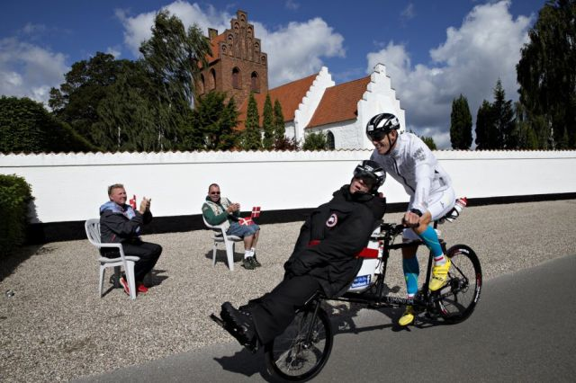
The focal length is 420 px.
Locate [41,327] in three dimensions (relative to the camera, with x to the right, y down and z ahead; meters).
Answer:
(-2.75, 1.52, 4.69)

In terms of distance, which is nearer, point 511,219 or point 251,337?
point 251,337

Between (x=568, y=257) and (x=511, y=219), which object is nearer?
(x=568, y=257)

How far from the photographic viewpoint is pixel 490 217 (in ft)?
46.8

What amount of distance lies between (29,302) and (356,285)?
489 centimetres

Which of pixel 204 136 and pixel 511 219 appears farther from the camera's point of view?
pixel 204 136

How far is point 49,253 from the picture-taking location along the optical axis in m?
10.1

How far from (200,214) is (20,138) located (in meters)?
5.96

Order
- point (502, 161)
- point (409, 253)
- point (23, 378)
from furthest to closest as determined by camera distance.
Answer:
point (502, 161) > point (409, 253) > point (23, 378)

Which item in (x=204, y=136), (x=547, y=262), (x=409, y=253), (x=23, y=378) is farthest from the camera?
(x=204, y=136)

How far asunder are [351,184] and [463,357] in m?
1.68

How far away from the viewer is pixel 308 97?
147 ft

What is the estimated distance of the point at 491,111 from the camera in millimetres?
46188

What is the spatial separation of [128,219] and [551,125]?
1245 inches

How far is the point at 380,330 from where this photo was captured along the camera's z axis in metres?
4.14

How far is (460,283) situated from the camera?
4.22 m

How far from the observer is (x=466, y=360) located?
3377 millimetres

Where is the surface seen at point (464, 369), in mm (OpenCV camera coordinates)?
(1355, 1362, 3221)

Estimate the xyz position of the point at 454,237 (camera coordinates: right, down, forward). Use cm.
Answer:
(405, 113, 1025)

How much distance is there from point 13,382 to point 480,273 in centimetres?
434

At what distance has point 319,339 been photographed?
124 inches

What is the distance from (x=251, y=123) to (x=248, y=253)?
31.5 meters

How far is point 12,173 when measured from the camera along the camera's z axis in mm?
11914
